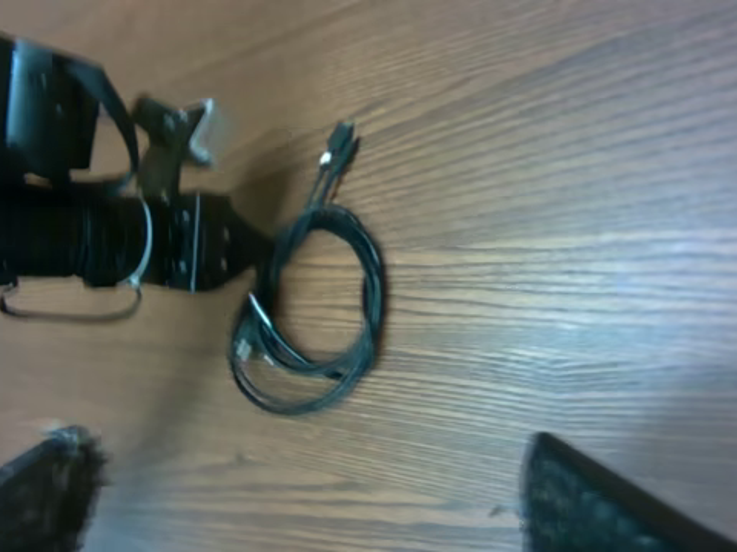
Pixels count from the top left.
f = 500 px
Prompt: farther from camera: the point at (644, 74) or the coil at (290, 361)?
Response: The coil at (290, 361).

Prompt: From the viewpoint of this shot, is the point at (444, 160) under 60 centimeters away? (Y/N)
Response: Y.

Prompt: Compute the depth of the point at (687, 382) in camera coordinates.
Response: 27.3 centimeters.

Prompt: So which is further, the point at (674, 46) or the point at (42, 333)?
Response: The point at (42, 333).

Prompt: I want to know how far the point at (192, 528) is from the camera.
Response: 41.7 centimeters.

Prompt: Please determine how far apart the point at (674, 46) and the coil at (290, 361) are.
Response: 31.8 centimeters.

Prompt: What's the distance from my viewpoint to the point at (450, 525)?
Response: 31.8 centimeters.

